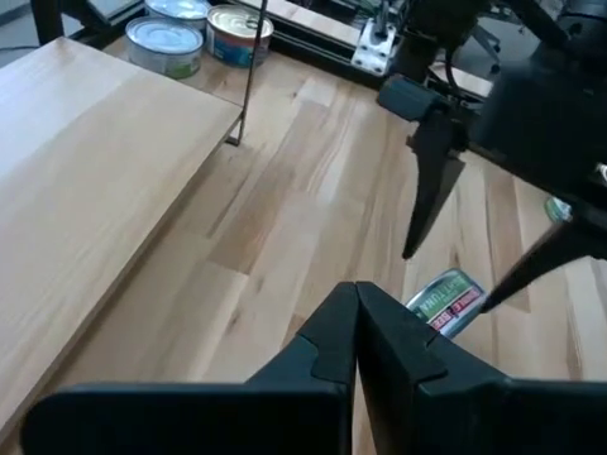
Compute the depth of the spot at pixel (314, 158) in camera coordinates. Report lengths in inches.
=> about 18.2 inches
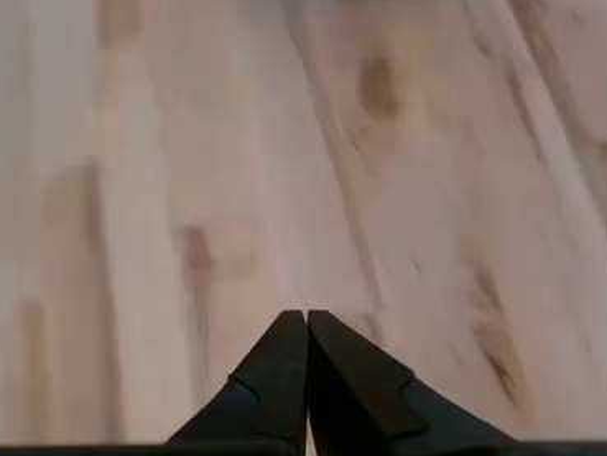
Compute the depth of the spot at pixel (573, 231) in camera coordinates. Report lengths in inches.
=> about 8.5 inches
